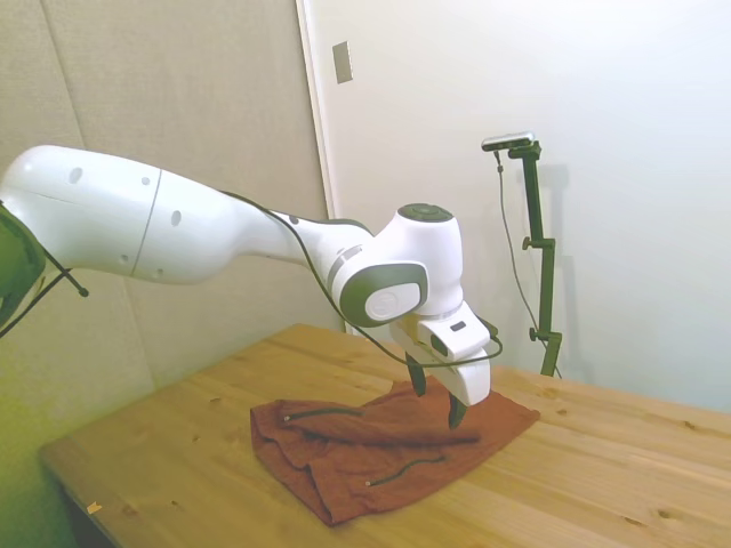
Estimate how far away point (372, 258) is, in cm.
51.7
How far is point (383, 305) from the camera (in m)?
0.518
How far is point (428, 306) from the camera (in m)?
0.569
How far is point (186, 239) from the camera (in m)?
0.401
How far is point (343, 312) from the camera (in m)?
0.527
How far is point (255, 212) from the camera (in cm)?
52.5
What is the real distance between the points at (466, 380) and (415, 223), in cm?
21.1
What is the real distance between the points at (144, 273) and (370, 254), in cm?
23.7
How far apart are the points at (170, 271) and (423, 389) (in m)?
0.477
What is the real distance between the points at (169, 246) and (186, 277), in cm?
4.0
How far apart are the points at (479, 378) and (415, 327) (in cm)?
10.4
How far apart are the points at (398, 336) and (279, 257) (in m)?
0.241
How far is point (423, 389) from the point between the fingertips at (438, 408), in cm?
4.1
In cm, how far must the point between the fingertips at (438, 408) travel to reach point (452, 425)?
5.2
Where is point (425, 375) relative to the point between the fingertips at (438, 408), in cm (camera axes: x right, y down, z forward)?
-1.8, -5.0, 1.6
